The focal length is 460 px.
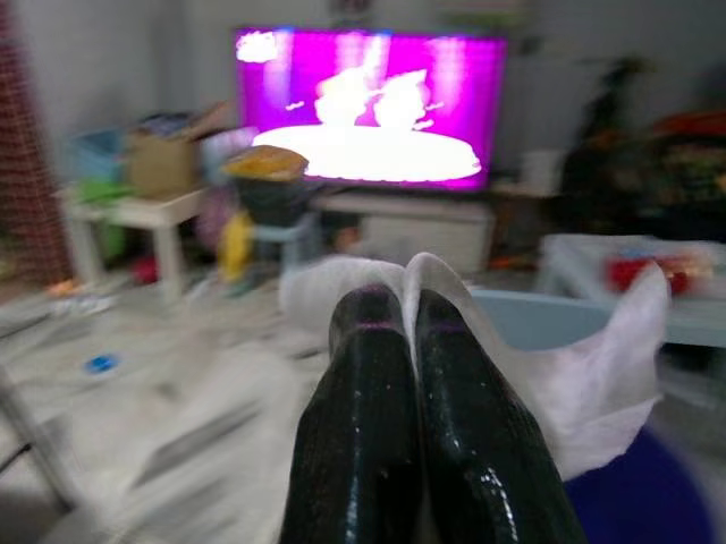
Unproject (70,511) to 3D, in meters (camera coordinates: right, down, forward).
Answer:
(-0.622, 0.512, 0.977)

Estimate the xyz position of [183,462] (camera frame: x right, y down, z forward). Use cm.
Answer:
(-43.3, 45.9, 109.3)

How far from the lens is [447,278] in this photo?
114 mm

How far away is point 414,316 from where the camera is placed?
89mm

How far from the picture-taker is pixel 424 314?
3.29 inches

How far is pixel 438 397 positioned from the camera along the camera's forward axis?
0.208 ft

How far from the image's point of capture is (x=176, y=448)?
1.13 meters

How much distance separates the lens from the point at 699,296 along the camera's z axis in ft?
3.36

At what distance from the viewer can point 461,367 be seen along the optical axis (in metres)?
0.07

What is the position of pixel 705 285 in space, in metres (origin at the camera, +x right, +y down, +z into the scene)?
(0.783, 0.037, 1.069)

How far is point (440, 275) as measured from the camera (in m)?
0.11

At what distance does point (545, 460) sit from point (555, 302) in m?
0.61

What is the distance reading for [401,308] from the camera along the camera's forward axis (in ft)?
0.30
